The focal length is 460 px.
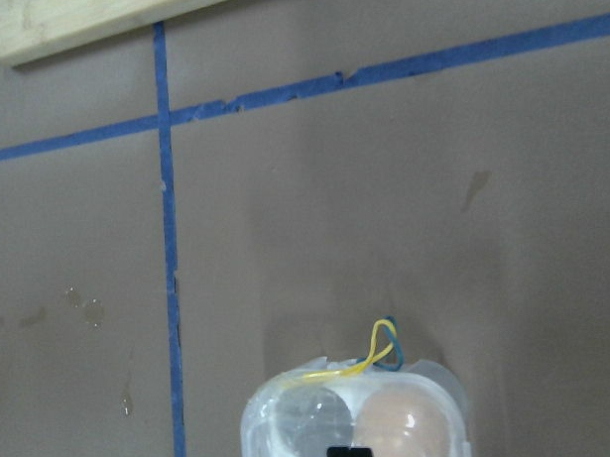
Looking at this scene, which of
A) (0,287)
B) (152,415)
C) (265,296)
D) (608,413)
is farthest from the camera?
(0,287)

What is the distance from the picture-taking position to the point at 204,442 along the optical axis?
0.299m

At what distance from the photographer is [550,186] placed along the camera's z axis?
0.699ft

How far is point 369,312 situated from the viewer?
25.1 centimetres

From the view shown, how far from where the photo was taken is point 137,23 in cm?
31.0

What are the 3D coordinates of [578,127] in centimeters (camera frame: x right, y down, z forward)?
(12.5, -4.6, 20.8)

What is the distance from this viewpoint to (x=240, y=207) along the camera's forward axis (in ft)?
0.940

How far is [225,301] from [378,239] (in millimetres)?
108

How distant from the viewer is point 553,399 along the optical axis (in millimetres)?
213

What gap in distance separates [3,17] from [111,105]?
0.129 meters

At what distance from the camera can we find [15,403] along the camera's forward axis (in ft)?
1.256

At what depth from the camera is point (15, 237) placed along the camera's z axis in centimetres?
38.1

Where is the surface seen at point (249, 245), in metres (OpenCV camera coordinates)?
(-0.034, 0.010, 0.284)

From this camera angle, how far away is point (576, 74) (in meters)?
0.208

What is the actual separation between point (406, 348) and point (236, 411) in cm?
11.9

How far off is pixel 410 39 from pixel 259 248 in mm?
145

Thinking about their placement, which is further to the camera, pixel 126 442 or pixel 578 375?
pixel 126 442

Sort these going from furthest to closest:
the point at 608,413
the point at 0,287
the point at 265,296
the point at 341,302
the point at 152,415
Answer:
the point at 0,287 → the point at 152,415 → the point at 265,296 → the point at 341,302 → the point at 608,413

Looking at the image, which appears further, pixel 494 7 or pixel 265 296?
pixel 265 296

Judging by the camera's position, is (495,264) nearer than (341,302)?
Yes

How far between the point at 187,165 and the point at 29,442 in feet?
0.892

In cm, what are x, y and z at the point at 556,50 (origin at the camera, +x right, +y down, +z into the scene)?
(11.8, -8.3, 21.2)

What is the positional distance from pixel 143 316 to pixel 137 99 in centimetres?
15.2
